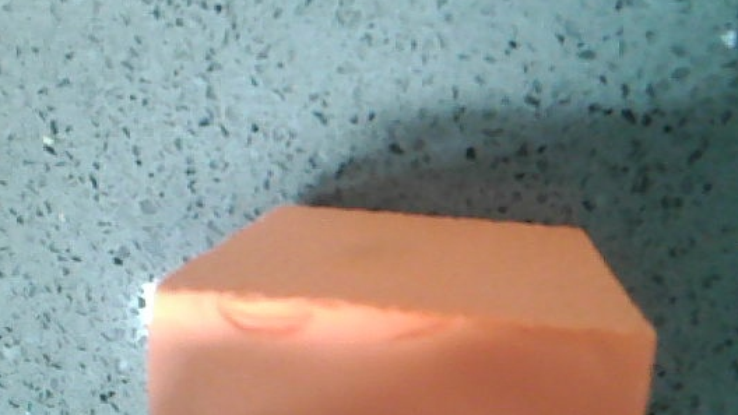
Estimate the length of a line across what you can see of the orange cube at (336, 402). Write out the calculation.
Physical size ≈ 5.8 cm
Edge pixels: (148, 402), (646, 402)
Apparent size = 646 − 148 = 498 px
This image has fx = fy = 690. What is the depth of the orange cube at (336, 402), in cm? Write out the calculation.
Depth = focal length × physical size / apparent size = 690 × 5.8 / 498 = 8.0 cm
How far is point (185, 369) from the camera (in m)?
0.08
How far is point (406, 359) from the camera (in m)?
0.08
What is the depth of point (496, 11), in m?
0.13
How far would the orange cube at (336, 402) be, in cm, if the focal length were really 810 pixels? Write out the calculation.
Depth = focal length × physical size / apparent size = 810 × 5.8 / 498 = 9.4 cm
